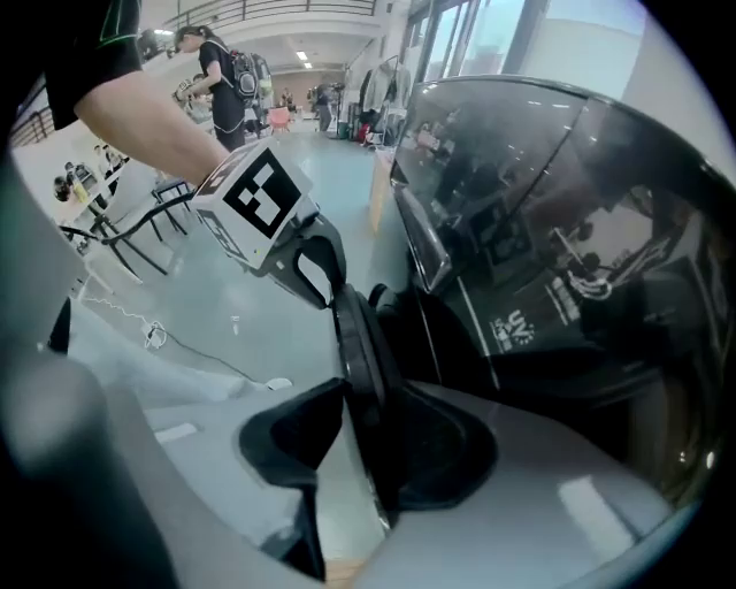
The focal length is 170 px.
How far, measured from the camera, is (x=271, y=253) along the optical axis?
172mm

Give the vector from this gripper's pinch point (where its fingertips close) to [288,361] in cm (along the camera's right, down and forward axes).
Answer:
(-37.0, 24.1, 60.4)

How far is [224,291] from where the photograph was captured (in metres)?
0.82

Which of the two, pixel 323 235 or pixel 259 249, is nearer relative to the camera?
pixel 259 249

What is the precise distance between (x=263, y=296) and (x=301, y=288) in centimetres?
80.8

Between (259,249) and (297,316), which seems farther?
(297,316)

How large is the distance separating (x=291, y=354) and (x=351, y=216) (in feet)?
3.52

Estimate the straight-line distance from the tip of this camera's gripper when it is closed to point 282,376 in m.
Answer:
0.75

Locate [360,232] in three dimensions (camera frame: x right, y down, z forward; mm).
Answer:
(-84, -453, 1206)

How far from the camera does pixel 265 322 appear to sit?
782 millimetres

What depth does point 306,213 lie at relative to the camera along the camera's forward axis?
0.17m

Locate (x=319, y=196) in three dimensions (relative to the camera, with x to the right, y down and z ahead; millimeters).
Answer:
(-478, -899, 1409)

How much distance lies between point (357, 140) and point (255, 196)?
150.54 inches

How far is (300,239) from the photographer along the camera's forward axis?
192mm

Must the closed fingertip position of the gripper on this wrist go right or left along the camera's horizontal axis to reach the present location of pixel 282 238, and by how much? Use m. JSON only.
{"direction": "left", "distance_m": 0.090}

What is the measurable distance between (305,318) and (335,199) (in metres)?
1.12

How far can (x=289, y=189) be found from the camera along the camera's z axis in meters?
0.13

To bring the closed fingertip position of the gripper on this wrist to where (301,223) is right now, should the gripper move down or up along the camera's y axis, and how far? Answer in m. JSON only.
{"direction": "up", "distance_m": 0.132}

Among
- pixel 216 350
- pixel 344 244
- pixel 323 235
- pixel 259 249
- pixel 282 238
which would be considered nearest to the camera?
pixel 259 249

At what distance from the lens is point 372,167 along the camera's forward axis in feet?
6.32

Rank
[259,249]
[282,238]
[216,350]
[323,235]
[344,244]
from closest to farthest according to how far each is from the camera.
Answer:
1. [259,249]
2. [282,238]
3. [323,235]
4. [216,350]
5. [344,244]

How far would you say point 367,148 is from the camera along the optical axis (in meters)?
2.39

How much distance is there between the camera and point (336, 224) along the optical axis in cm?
122.2

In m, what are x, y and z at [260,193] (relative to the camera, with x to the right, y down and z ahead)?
(-0.089, -0.082, 0.114)

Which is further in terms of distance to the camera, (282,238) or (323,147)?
(323,147)

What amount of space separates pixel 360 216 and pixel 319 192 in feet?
1.76

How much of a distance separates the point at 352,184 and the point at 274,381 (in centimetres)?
179.4
